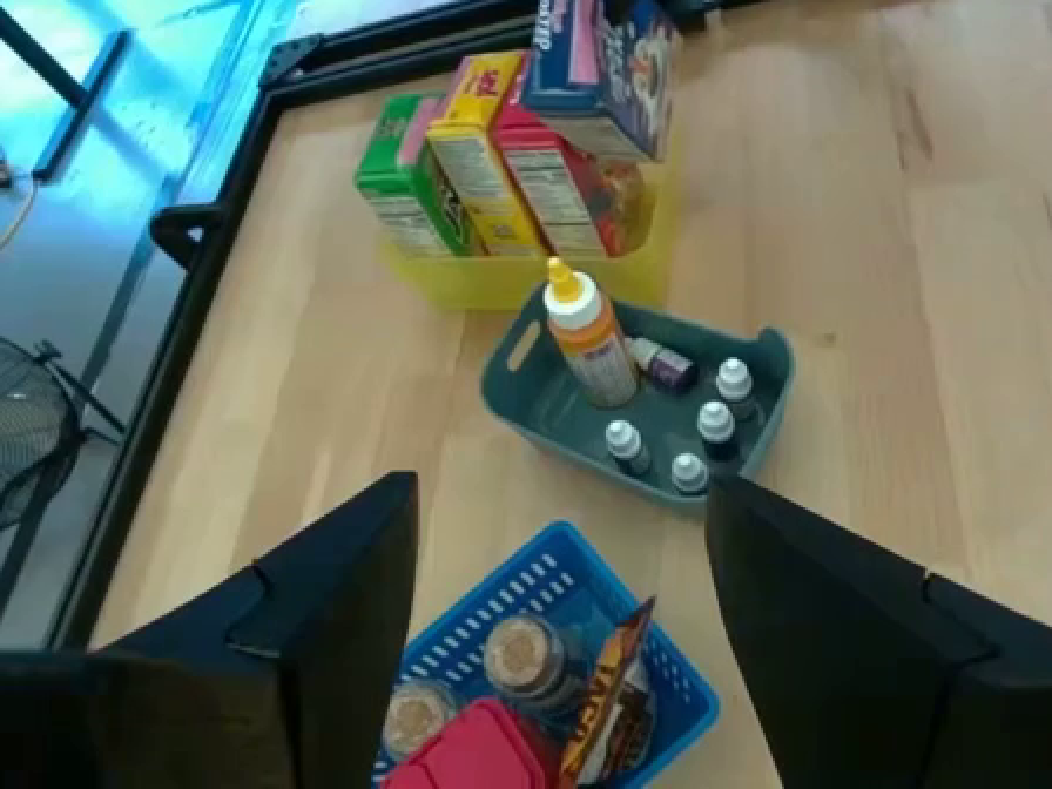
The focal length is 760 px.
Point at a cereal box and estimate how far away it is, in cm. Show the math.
Location: (402, 186)
Edge pixels: (389, 103), (429, 255)
Span in pixels = sqrt((429 - 389)^2 + (255 - 103)^2) = 157 px
True span ≈ 9.7 cm
Depth = focal length * true span / span in pixels = 760 * 9.7 / 157 = 47.0 cm
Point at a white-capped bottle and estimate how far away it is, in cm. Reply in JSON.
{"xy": [621, 437], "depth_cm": 39.7}
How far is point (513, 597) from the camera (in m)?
0.380
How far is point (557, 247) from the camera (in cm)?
49.8
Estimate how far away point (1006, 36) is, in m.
0.488
